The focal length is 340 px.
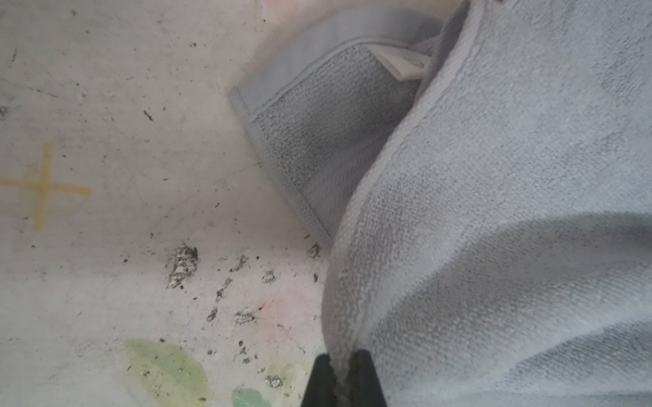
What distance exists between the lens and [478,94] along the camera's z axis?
111mm

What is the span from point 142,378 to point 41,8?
145 mm

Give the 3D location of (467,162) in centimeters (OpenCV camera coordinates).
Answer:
(5.0, -1.4, 11.6)

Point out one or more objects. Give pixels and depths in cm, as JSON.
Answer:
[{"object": "cloth", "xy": [526, 231], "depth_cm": 12.4}]

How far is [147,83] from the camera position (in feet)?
0.464

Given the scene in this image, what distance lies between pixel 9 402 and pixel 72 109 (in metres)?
0.111

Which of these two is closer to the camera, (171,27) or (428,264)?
(428,264)

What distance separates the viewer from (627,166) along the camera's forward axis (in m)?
0.124

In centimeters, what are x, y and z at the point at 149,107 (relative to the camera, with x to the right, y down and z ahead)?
(-7.2, -3.8, 14.2)

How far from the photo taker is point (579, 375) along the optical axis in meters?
0.133

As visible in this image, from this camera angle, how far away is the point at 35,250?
14.2 cm

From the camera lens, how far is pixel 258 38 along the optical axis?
0.146 m

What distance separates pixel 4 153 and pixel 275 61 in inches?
4.29

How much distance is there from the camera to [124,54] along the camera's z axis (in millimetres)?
139

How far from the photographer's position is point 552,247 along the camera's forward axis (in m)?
0.126

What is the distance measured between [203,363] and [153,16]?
0.457 feet

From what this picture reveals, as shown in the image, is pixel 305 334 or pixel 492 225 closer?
pixel 492 225
